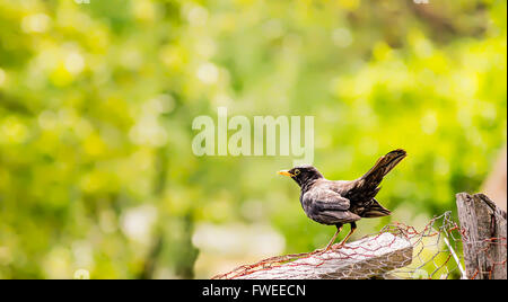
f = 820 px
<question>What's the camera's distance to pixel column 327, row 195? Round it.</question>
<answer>5 feet</answer>
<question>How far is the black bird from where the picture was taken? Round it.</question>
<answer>5 feet</answer>
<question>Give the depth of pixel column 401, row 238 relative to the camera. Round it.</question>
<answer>5 feet</answer>
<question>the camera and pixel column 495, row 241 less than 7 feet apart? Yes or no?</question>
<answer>Yes</answer>
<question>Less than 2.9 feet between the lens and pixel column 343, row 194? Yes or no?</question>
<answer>No</answer>
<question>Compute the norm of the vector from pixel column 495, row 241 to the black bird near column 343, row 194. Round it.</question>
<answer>1 foot</answer>
